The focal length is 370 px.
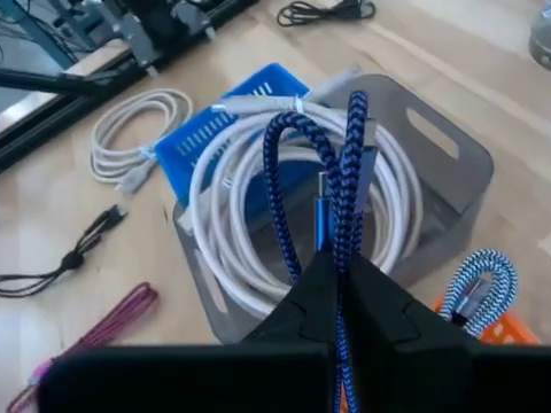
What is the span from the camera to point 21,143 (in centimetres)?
59.0

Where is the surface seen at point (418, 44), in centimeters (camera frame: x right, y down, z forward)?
(16.0, -18.2, 40.4)

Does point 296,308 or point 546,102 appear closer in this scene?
point 296,308

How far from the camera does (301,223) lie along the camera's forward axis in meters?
0.336

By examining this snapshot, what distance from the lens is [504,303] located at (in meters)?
0.179

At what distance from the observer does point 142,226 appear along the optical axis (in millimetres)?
416

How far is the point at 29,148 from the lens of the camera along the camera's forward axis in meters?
0.596

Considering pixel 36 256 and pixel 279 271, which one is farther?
pixel 36 256

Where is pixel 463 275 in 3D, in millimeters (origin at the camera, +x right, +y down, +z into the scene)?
(98, 36, 187)

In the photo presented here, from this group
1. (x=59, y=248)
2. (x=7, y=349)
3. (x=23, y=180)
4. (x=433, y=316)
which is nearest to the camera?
(x=433, y=316)

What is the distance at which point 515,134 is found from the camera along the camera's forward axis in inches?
11.82

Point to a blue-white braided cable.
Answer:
(476, 282)

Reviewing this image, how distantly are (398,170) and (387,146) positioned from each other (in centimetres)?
1.9

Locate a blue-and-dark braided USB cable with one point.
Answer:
(339, 172)

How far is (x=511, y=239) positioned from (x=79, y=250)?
16.39 inches

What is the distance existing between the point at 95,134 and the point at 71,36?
2864 mm

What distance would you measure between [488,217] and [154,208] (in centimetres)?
33.3

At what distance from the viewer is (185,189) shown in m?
0.352

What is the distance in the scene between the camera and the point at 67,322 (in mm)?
384
